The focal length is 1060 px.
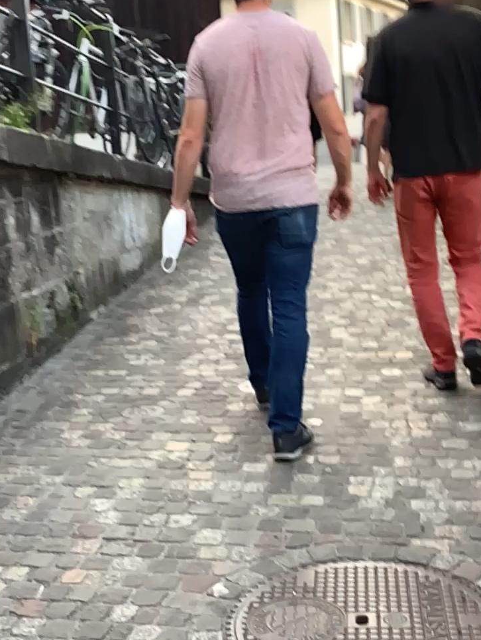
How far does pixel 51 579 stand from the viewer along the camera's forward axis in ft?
10.3

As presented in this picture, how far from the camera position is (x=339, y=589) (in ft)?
9.74

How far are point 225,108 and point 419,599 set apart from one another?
1.90 m

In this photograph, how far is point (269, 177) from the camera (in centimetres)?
390

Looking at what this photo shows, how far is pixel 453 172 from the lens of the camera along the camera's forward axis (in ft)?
14.8

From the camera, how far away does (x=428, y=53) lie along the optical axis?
435 cm

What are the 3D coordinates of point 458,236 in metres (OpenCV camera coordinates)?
(0.92, -0.35, 4.49)

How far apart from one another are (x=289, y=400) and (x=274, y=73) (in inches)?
47.9

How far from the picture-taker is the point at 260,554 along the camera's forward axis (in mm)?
3216

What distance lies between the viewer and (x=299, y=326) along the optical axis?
4.11 m

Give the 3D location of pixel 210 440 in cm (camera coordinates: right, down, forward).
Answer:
(-12, 48, 423)

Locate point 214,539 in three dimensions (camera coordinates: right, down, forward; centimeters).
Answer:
(-8, 70, 334)

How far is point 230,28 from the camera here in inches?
154

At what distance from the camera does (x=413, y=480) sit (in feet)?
12.2
